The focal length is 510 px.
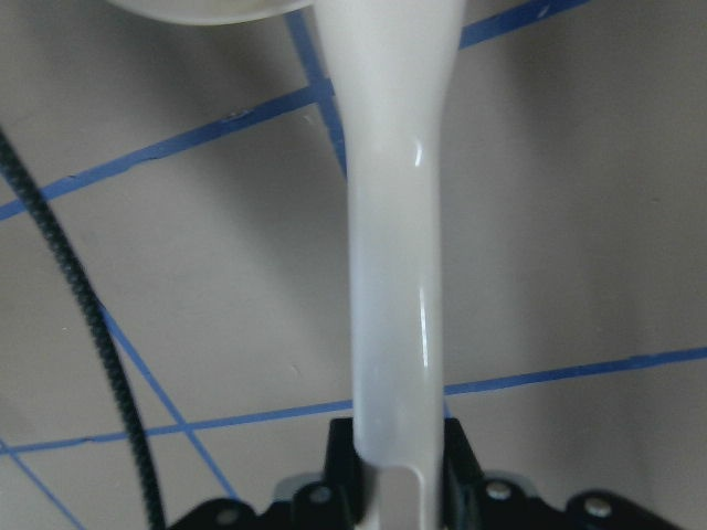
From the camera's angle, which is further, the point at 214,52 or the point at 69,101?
the point at 69,101

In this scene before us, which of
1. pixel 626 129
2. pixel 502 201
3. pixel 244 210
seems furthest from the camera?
pixel 244 210

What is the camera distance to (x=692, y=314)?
320 millimetres

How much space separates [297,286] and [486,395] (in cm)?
16.4

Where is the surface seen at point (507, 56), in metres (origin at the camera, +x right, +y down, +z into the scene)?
(0.078, -0.108, 0.263)

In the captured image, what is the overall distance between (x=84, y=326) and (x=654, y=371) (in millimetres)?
438

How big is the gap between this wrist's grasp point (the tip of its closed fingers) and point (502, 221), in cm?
18.9

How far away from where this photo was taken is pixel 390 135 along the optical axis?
0.133 m

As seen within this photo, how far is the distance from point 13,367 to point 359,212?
0.475m

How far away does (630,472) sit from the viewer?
1.320 feet

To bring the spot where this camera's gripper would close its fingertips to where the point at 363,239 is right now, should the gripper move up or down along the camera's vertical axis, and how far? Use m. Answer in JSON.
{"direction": "up", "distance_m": 0.065}

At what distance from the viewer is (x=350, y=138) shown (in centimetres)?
14.0

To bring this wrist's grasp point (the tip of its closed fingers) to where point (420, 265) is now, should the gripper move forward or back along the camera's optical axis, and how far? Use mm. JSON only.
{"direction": "back", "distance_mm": 24}

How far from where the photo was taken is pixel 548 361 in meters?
0.360

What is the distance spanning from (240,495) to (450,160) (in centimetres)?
40.4

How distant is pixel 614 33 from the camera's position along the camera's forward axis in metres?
0.249

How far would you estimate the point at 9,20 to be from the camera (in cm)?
30.1

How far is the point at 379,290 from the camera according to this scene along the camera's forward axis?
0.446 ft

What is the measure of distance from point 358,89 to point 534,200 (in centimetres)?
19.5

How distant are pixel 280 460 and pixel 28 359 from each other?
24.7cm

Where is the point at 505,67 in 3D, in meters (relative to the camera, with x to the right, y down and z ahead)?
(0.078, -0.103, 0.266)

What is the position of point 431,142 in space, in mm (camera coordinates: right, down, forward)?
(20, -33, 137)

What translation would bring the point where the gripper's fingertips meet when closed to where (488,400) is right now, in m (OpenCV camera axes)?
(0.089, 0.044, 0.229)

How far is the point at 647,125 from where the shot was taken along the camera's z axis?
26.8 cm

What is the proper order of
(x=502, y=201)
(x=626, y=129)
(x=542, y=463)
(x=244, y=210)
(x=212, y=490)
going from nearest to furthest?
(x=626, y=129) < (x=502, y=201) < (x=244, y=210) < (x=542, y=463) < (x=212, y=490)

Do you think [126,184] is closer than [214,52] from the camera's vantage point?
No

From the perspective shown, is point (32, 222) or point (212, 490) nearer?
point (32, 222)
